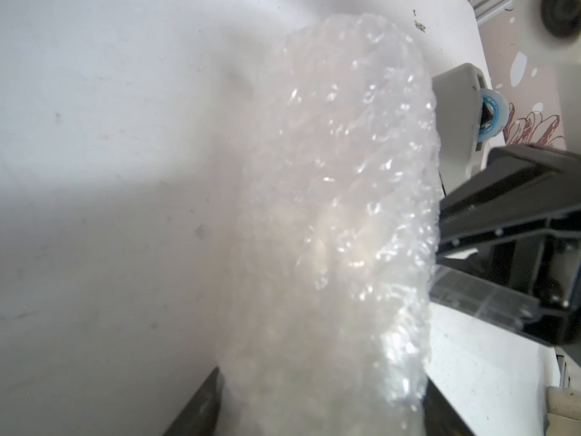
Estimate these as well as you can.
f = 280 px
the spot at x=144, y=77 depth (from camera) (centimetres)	10
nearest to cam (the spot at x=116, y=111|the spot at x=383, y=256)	spot at x=383, y=256
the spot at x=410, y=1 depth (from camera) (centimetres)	31
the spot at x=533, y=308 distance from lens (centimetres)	11
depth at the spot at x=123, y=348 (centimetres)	9
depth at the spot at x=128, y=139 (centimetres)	10
